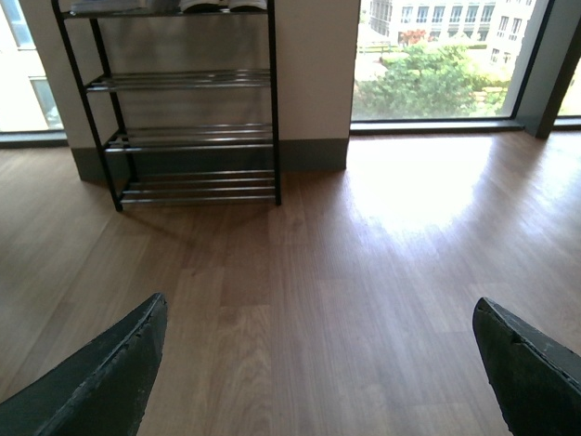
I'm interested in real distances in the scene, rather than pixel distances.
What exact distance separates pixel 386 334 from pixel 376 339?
2.7 cm

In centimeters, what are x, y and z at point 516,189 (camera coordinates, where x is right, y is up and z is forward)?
(77.9, 9.9, 126.6)

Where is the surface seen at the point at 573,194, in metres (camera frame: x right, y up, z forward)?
(0.954, 0.078, 1.236)

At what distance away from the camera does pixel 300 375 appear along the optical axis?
2.215 ft

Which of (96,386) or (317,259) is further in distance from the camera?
(317,259)

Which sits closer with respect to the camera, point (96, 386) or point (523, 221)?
point (96, 386)

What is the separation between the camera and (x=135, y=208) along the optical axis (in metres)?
1.160

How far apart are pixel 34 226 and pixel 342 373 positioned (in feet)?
3.196

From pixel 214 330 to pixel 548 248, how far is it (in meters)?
0.902

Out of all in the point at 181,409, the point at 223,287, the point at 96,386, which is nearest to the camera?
the point at 96,386

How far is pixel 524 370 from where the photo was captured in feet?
0.260

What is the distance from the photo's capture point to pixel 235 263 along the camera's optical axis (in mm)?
938

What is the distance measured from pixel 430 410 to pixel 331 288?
324 mm

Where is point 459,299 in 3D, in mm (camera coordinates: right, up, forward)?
(384, -186, 831)

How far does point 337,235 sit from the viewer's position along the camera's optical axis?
104.2 centimetres

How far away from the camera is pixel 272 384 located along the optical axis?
660 mm

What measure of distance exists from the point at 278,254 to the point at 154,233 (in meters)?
0.365

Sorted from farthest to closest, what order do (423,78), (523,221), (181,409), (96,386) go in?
(423,78)
(523,221)
(181,409)
(96,386)

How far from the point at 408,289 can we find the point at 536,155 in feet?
3.497

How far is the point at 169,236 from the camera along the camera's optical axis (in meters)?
1.035

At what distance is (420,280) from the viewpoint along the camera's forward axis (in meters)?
0.887

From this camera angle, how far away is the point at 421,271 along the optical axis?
91.2 cm

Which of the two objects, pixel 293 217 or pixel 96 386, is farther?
pixel 293 217
